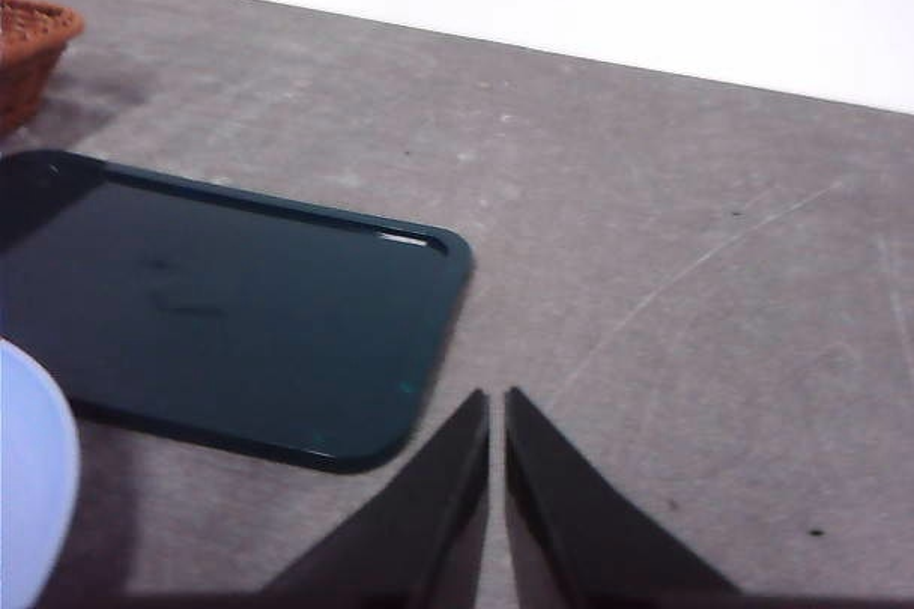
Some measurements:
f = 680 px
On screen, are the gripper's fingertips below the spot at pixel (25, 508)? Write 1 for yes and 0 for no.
0.
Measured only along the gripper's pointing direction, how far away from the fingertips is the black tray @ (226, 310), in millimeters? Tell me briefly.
About 168mm.
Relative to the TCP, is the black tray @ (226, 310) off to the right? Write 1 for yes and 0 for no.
0
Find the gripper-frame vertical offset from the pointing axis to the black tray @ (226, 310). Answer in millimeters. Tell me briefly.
Shift 64mm down.
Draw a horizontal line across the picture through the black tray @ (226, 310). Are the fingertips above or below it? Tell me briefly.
In the picture, the fingertips are below the black tray @ (226, 310).
